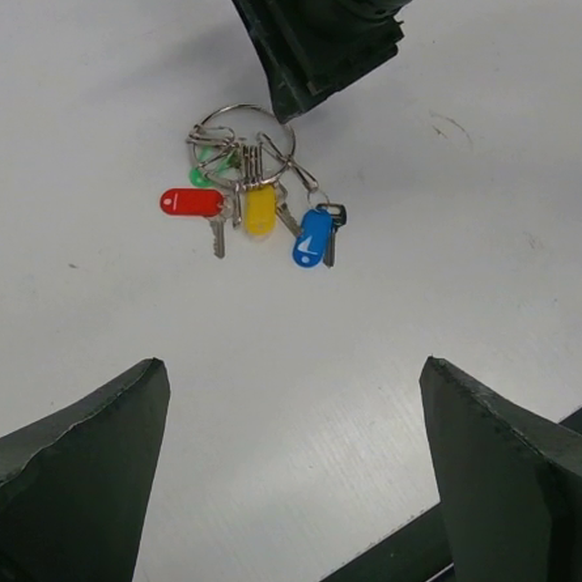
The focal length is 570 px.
To be in the horizontal centre of the wrist-camera image, the red key @ column 194, row 203 would need to be nudged to the right.
Horizontal move in the image needed to bring the red key @ column 194, row 203 to the blue key @ column 314, row 237: right.
